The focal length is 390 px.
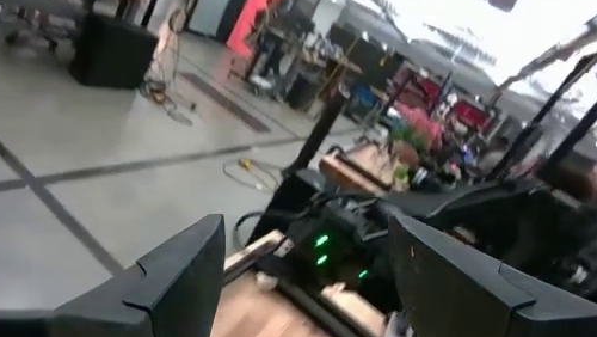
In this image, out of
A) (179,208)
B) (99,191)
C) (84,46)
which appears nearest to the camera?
(99,191)

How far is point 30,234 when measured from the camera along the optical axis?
5.337 ft

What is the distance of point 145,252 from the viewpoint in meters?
1.914

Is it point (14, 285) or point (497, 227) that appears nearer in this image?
point (497, 227)

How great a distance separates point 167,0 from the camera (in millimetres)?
4261

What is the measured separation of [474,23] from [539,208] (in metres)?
4.861

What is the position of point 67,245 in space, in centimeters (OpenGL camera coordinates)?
(-105.0, -35.1, -168.9)

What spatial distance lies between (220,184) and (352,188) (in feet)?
4.885

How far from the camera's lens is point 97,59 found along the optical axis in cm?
308.7

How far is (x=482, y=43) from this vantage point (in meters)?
4.742

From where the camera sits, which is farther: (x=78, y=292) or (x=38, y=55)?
(x=38, y=55)

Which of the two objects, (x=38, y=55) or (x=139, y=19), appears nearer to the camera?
(x=38, y=55)

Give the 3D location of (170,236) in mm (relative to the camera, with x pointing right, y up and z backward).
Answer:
(-719, -378, -2125)

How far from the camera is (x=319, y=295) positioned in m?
0.770

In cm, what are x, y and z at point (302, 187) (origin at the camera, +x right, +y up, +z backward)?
(1.6, -8.4, -176.3)

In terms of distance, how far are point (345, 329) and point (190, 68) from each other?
197.43 inches

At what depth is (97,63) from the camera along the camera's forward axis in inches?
122.62

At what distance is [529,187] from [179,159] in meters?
2.698

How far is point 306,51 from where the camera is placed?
18.102ft

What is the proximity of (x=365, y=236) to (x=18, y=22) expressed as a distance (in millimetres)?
3685

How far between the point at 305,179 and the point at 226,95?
11.764ft

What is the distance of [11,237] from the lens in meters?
1.569

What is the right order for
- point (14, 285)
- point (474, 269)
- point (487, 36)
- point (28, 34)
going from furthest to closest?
point (487, 36) → point (28, 34) → point (14, 285) → point (474, 269)
